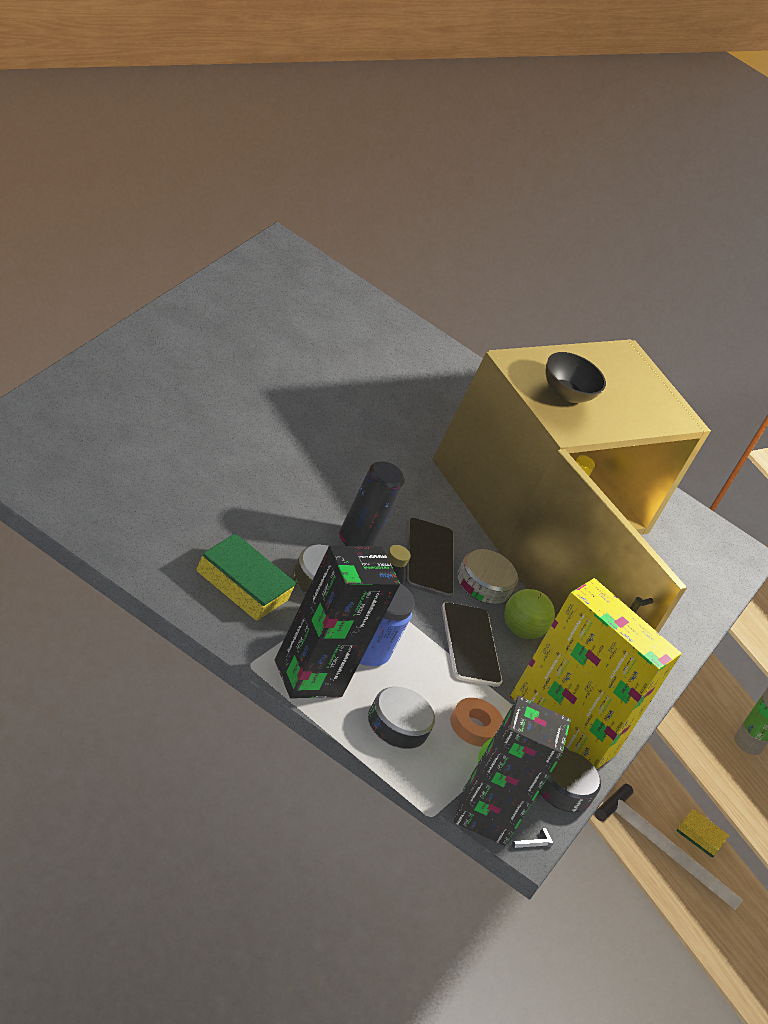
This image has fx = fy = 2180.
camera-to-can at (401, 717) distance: 2.84 m.
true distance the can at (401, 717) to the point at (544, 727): 0.23 m.
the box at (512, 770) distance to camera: 2.71 m.
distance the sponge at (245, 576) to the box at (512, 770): 0.47 m.
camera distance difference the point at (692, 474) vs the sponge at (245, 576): 2.32 m.
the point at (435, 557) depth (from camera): 3.16 m.
